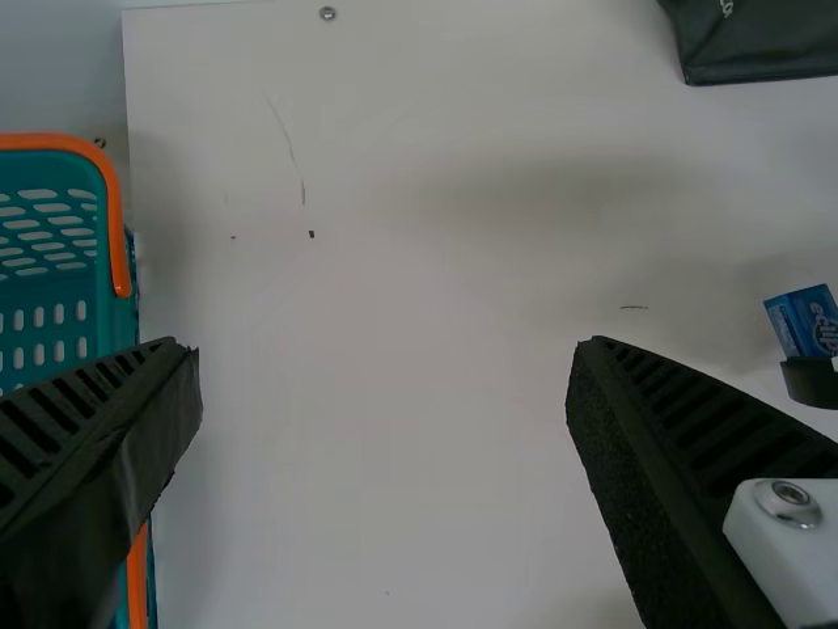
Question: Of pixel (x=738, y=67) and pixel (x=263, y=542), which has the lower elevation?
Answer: pixel (x=263, y=542)

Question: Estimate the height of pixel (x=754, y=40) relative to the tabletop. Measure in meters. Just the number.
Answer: 0.042

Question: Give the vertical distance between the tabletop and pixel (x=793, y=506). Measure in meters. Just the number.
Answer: 0.305

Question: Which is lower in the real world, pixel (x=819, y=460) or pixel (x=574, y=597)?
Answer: pixel (x=574, y=597)

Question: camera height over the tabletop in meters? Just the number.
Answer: 0.368

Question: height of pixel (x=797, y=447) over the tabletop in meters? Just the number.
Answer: 0.294

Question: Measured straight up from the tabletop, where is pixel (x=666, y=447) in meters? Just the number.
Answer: 0.288

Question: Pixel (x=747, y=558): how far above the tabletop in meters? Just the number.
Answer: 0.303

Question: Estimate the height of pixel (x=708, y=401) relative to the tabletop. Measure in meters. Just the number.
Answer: 0.284

